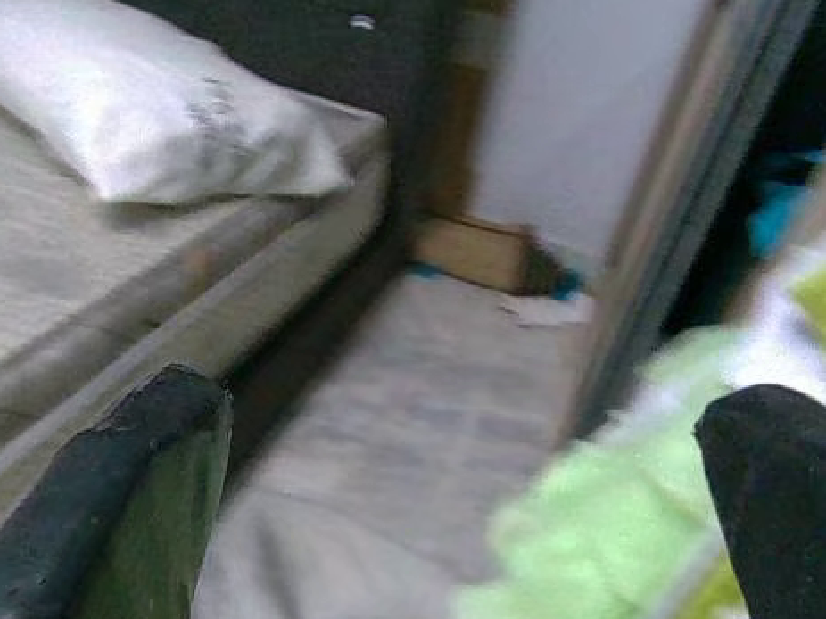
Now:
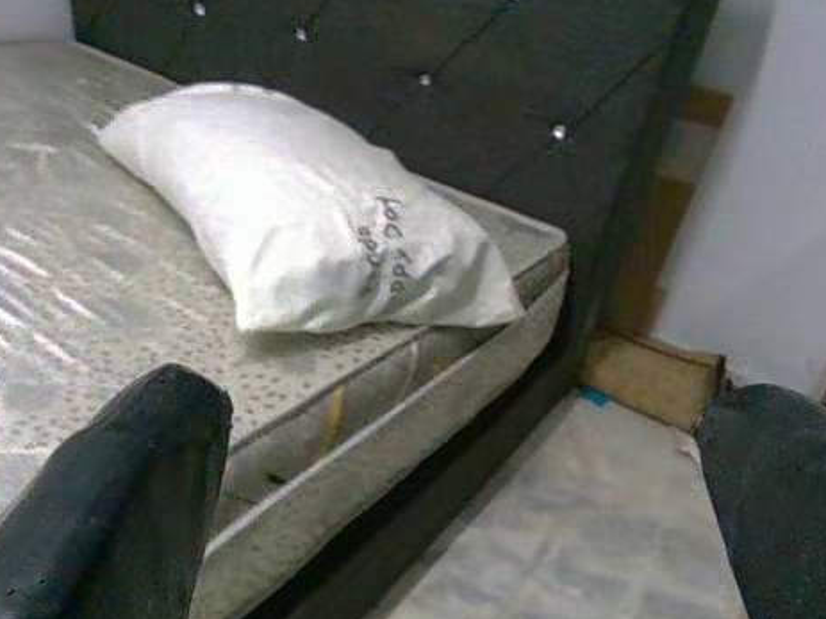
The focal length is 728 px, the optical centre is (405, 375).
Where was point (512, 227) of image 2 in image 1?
[333, 111]
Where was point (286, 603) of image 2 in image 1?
hidden
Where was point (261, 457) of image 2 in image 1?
[135, 303]
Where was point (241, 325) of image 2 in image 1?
[96, 200]
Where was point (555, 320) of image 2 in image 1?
[381, 198]
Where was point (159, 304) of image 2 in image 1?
[10, 191]
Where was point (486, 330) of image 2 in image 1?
[320, 198]
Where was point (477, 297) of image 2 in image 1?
[309, 167]
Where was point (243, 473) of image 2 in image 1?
[121, 315]
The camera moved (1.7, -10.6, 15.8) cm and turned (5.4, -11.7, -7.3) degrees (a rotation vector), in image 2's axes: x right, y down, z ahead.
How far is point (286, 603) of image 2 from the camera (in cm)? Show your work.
Same point in image 1: hidden, so can't triangulate
Estimated depth ≈ 81.6 cm
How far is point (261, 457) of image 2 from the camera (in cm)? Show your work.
Same point in image 1: (135, 303)
Lens distortion: small
Corrected for the turn = (135, 303) rotated by (-5.4, 11.7, 7.3) degrees = (301, 351)
Parallax in y = 351 − 457 = -106 px
Pixels from centre = 351 − 375 = -24 px
Depth = (focal length × move down − pixels from centre × move ahead) ÷ parallax = (728 × (-10.6) − (-24) × 15.8) ÷ (-106) = (-7716.8 − (-379.2)) ÷ (-106) = -7337.6 ÷ (-106) = 69.2 cm
